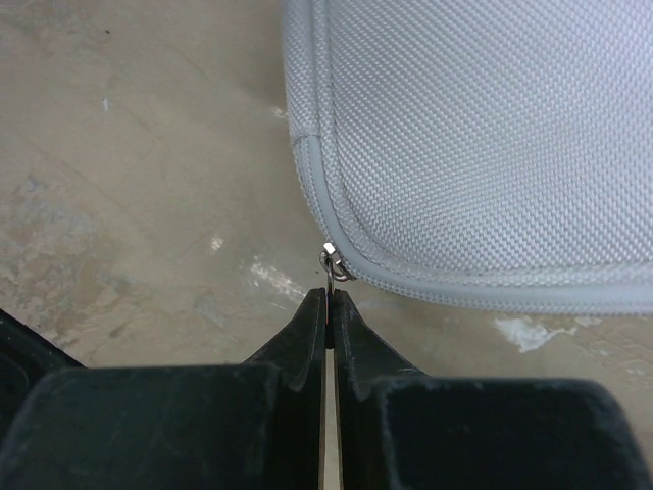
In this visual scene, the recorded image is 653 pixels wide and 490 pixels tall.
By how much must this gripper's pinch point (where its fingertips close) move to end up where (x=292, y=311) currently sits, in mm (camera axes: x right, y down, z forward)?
(-21, 14, 60)

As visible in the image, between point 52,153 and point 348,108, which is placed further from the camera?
point 52,153

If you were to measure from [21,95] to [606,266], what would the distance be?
12.38 inches

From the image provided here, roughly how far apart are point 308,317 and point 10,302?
23.4 centimetres

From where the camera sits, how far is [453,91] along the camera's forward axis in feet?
0.375

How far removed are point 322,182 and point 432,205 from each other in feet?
0.108

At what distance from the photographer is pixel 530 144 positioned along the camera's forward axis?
11.1 cm

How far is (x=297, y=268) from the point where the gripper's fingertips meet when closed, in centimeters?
6.2

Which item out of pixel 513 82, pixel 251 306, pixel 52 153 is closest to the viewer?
pixel 513 82

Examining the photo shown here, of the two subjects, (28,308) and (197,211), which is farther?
(28,308)

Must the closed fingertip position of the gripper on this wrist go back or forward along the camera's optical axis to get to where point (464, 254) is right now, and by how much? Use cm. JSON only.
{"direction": "back", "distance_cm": 3.7}

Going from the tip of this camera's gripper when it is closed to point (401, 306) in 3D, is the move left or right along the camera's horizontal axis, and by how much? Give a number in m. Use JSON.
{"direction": "right", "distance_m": 0.034}

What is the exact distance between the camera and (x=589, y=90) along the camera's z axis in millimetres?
108

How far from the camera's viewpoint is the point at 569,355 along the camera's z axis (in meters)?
0.183

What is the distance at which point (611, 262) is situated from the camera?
110mm

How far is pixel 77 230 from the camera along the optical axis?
0.772 feet

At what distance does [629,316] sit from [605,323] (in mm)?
11

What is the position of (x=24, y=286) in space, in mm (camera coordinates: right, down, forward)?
(-189, 21, 242)

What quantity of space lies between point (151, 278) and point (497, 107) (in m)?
0.195

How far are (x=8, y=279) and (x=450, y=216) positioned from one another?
27.0cm

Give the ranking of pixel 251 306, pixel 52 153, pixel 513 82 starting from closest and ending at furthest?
pixel 513 82
pixel 251 306
pixel 52 153

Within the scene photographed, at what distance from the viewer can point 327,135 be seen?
11.9cm

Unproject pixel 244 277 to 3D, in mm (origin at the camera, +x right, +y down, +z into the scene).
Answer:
(-48, 14, 214)

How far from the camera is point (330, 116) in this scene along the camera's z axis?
0.392ft

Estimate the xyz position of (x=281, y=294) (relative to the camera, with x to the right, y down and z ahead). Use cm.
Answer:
(-2.8, 2.3, 21.0)

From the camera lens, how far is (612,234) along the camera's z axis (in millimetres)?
109

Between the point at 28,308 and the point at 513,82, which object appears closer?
the point at 513,82
